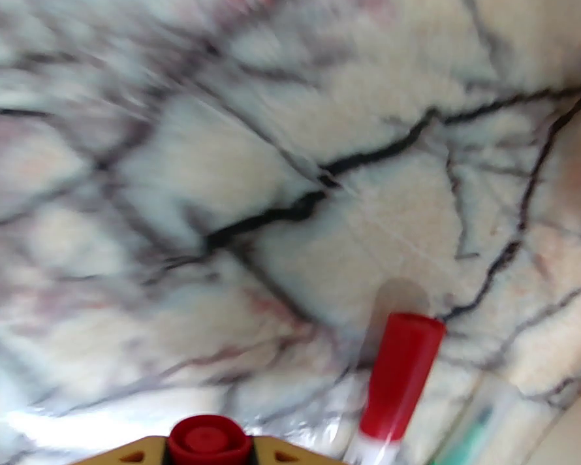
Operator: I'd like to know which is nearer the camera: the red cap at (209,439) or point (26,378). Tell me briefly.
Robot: Closer: the red cap at (209,439)
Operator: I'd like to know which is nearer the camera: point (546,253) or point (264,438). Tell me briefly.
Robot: Closer: point (264,438)
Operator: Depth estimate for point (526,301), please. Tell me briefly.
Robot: About 134 millimeters.
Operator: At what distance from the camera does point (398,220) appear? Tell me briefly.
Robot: Estimated at 126 millimeters.
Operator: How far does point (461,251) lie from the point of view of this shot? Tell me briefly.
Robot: Roughly 129 millimeters from the viewpoint.
